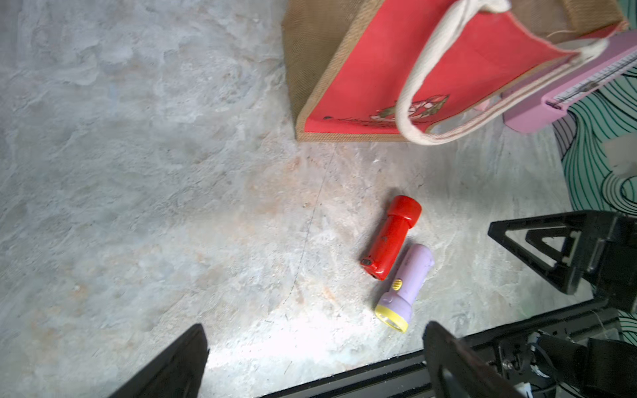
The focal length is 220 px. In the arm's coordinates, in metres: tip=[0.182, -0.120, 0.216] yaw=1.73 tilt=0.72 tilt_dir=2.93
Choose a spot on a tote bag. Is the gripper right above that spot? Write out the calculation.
Tote bag: pixel (379, 68)
Where the gripper would land: (264, 276)
Error right in the picture ≈ 0.088 m
Error up in the picture ≈ 0.195 m
Picture right, in the arm's axes = (cos(yaw), sin(yaw)) = (cos(1.73), sin(1.73)) = (-0.159, 0.987)
Picture up, in the arm's axes = (-sin(yaw), cos(yaw)) = (-0.987, -0.159)
Move = error right · picture right + error up · picture up = 0.088 · (-0.159, 0.987) + 0.195 · (-0.987, -0.159) = (-0.206, 0.056) m
New position = tip + move = (0.182, -0.120) + (-0.206, 0.056) = (-0.024, -0.064) m
Length of the move = √((-0.206)² + 0.056²) = 0.213 m
Lined up (within 0.02 m)? 0.213 ≥ 0.02, so no
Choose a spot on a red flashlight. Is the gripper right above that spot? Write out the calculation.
Red flashlight: pixel (391, 238)
Where the gripper would land: (264, 276)
Error right in the picture ≈ 0.172 m
Error up in the picture ≈ 0.047 m
Picture right, in the arm's axes = (cos(yaw), sin(yaw)) = (cos(1.73), sin(1.73)) = (-0.159, 0.987)
Picture up, in the arm's axes = (-sin(yaw), cos(yaw)) = (-0.987, -0.159)
Move = error right · picture right + error up · picture up = 0.172 · (-0.159, 0.987) + 0.047 · (-0.987, -0.159) = (-0.074, 0.162) m
New position = tip + move = (0.182, -0.120) + (-0.074, 0.162) = (0.108, 0.042) m
Length of the move = √((-0.074)² + 0.162²) = 0.178 m
Lined up (within 0.02 m)? 0.178 ≥ 0.02, so no
